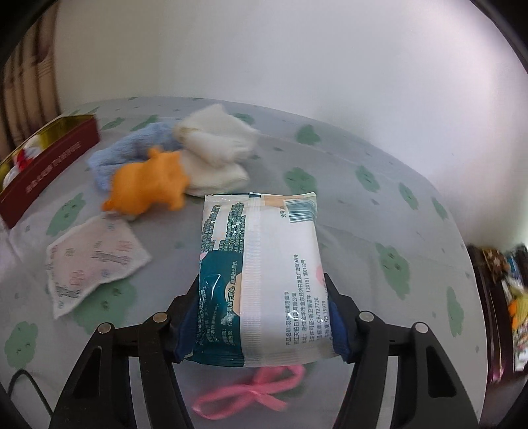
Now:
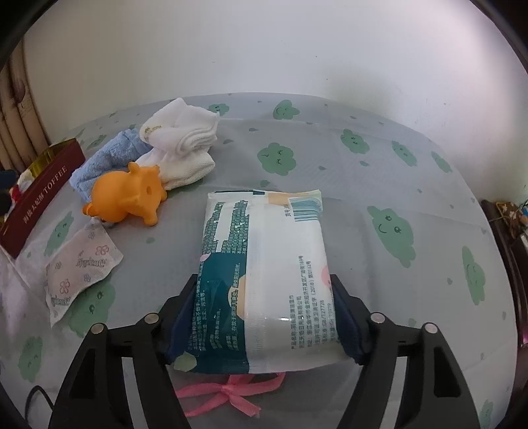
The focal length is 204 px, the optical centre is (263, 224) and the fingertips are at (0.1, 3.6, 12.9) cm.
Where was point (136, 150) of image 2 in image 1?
[165, 146]
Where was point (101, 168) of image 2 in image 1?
[127, 156]
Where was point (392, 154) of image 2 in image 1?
[398, 196]
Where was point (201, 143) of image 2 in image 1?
[238, 156]
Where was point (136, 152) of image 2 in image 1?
[165, 147]
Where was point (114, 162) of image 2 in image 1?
[140, 152]
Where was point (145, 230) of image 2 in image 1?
[172, 232]
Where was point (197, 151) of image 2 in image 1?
[233, 164]
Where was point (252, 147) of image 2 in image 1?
[278, 168]
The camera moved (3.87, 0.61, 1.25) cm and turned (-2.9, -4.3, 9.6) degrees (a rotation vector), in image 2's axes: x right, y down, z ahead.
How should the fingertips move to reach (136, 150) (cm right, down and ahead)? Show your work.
Match in image 1: (165, 146)
Lens distortion: too large to triangulate
Depth ≈ 19.2 cm
Right of the camera ≈ -14.7 cm
Down from the camera ≈ -8.5 cm
From the fingertips = (right, down, depth) - fingertips = (-14.7, -8.5, 19.2) - (0.1, 3.6, 12.9) = (-14.8, -12.1, 6.3) cm
Between the fingers? no
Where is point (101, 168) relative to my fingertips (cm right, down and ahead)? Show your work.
Match in image 1: (127, 156)
Lens distortion: too large to triangulate
Depth ≈ 17.0 cm
Right of the camera ≈ -18.3 cm
Down from the camera ≈ -6.3 cm
From the fingertips = (right, down, depth) - fingertips = (-18.3, -6.3, 17.0) - (0.1, 3.6, 12.9) = (-18.4, -9.9, 4.1) cm
Between the fingers? no
